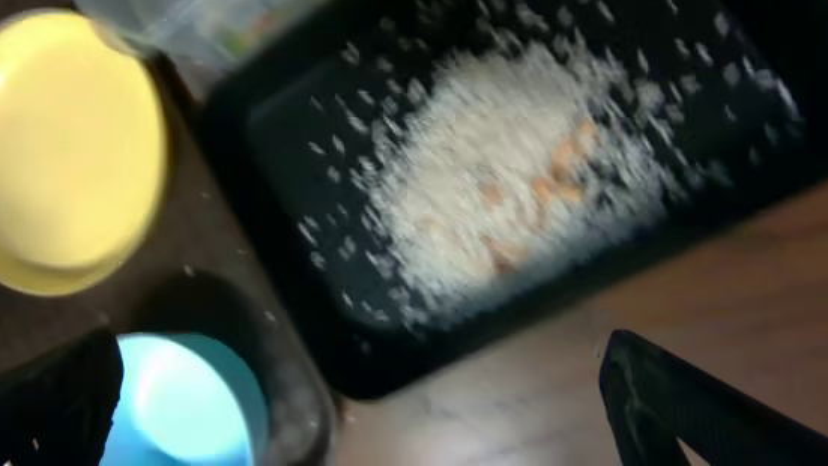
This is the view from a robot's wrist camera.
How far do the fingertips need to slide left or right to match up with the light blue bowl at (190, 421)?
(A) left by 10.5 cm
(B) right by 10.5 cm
A
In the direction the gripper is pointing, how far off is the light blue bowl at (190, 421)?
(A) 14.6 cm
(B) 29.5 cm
A
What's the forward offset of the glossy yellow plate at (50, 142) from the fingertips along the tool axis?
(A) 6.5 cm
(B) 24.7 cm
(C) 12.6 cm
B
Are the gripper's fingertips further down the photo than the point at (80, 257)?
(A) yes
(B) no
A
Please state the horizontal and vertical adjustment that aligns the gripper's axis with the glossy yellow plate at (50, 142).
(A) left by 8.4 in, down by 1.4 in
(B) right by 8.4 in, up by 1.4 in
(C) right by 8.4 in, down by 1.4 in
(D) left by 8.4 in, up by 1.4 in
A
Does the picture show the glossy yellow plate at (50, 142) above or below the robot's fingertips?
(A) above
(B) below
A
